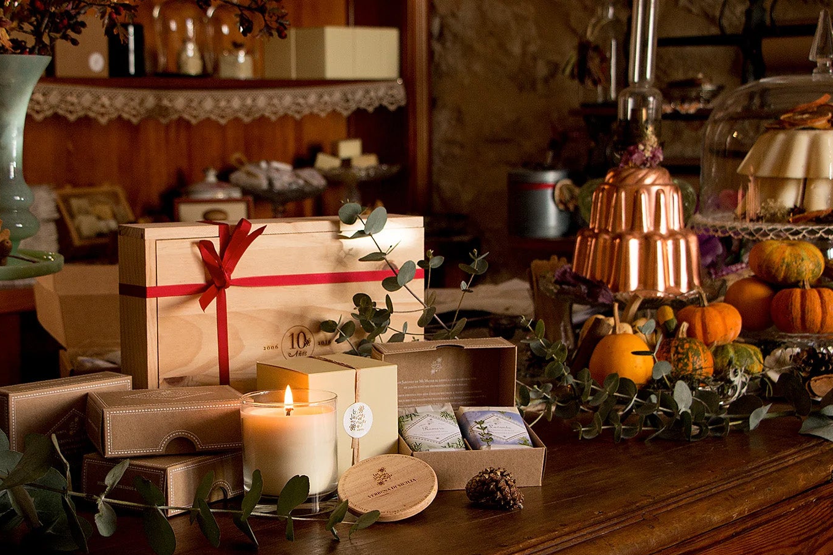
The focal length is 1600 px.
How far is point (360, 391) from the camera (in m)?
1.339
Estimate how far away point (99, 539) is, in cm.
124.9
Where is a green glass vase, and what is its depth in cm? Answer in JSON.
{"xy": [5, 134], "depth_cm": 161.2}
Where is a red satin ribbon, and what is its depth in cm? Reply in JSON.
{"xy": [226, 279], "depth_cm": 143.3}
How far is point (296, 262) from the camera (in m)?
1.479
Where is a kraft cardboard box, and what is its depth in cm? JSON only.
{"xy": [464, 389], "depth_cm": 145.8}
